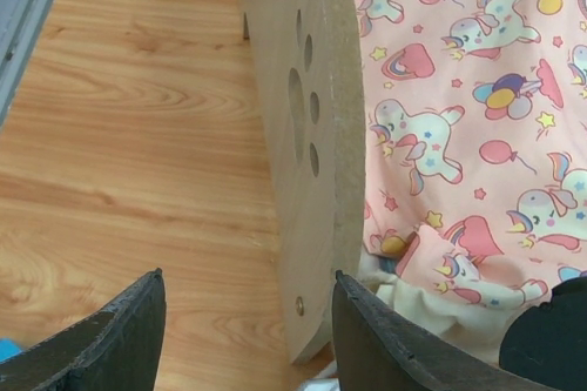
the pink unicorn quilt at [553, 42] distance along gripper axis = 18.3cm.
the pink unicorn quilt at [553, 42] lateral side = Right.
